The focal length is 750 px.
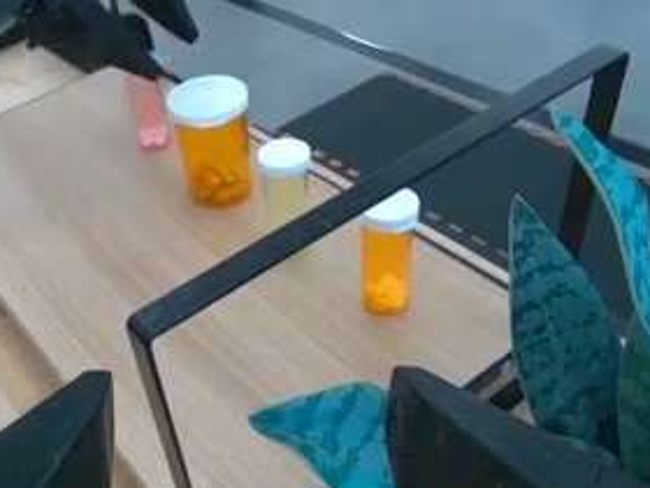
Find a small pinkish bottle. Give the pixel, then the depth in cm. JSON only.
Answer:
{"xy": [145, 115], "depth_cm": 48.9}

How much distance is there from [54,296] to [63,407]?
33.1 centimetres

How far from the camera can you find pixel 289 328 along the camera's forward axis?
37.2cm

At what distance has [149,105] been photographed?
0.486 m

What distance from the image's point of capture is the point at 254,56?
259.8 centimetres

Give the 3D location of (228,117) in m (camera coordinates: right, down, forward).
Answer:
(-0.053, -0.068, 0.409)

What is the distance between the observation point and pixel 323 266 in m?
0.404

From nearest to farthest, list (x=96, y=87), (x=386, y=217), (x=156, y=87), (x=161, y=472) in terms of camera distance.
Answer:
(x=161, y=472), (x=386, y=217), (x=156, y=87), (x=96, y=87)

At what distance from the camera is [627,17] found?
2.637m

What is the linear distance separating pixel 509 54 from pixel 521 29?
0.600ft

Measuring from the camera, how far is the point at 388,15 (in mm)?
2773

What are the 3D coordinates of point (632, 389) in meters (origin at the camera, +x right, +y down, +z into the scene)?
(0.078, 0.038, 0.210)

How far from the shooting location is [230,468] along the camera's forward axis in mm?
311

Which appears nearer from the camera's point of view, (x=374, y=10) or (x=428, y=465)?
(x=428, y=465)

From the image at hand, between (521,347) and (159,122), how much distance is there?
34.7cm

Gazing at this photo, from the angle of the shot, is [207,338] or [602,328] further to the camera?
[207,338]

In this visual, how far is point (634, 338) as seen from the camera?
0.664 ft

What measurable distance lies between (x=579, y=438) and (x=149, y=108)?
0.358 metres
